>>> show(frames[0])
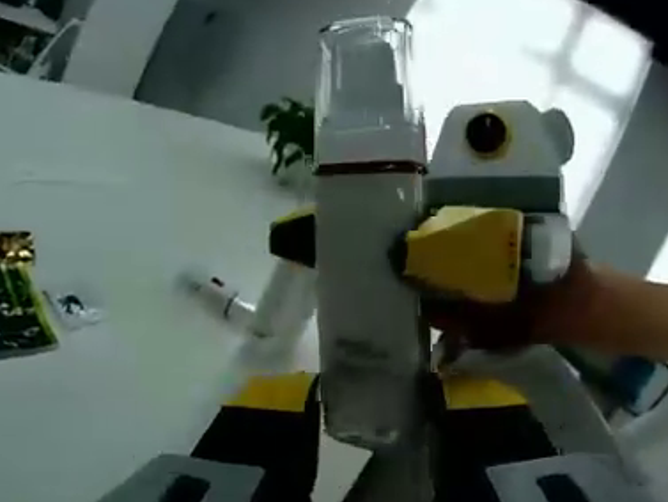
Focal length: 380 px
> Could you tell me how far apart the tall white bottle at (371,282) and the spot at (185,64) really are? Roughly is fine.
3.8 m
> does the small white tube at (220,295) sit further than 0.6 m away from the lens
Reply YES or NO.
NO
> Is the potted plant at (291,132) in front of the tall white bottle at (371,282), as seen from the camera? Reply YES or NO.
NO
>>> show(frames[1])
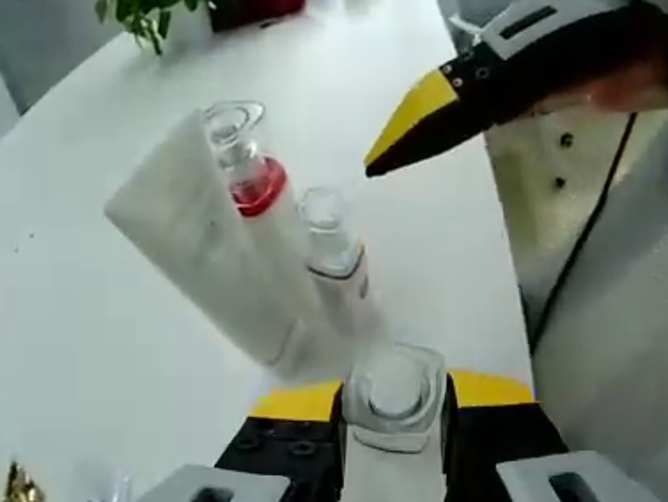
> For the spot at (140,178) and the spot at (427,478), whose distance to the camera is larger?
the spot at (427,478)
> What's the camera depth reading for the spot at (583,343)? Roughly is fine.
0.2 m
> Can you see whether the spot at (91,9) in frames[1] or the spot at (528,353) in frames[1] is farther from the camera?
the spot at (91,9) in frames[1]
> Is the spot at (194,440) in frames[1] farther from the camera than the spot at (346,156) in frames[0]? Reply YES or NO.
YES
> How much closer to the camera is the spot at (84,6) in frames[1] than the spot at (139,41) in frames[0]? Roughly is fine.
0.6 m
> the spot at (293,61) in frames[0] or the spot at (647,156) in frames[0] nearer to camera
the spot at (647,156) in frames[0]
